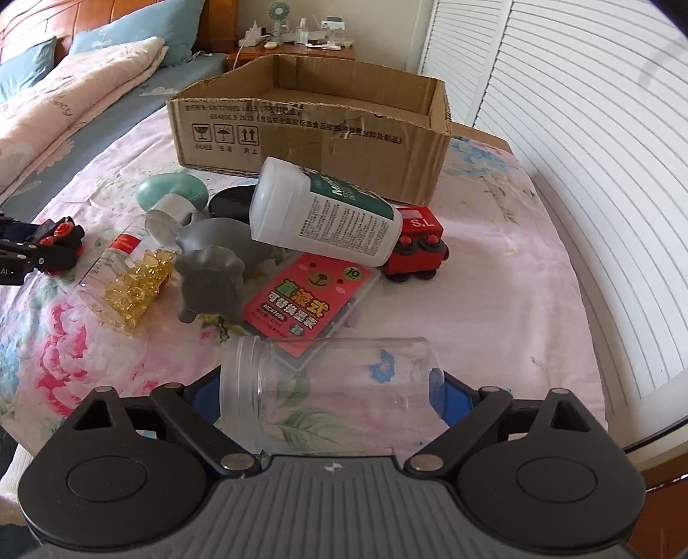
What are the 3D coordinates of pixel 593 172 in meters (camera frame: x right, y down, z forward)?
(0.387, -0.182, 0.331)

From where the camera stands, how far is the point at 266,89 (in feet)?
1.301

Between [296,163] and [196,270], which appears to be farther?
[296,163]

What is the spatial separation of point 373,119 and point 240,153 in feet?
0.404

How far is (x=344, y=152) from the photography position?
241 millimetres

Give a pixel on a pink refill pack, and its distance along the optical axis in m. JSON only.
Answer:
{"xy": [312, 301], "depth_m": 0.190}

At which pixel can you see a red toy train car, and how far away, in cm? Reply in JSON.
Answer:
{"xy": [415, 245], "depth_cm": 20.5}

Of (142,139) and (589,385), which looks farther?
(142,139)

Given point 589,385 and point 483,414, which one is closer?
point 483,414

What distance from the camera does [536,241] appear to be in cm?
26.2

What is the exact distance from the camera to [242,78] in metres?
0.329

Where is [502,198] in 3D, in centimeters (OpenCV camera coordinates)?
(18.5, -10.5, 30.3)

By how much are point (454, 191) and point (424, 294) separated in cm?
15.1

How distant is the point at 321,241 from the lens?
0.582 feet

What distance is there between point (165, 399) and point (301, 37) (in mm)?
1437

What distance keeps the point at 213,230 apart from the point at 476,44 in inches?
38.37

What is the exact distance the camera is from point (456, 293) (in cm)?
21.7

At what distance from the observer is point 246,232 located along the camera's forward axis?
18.3 centimetres

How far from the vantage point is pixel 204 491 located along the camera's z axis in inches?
1.84
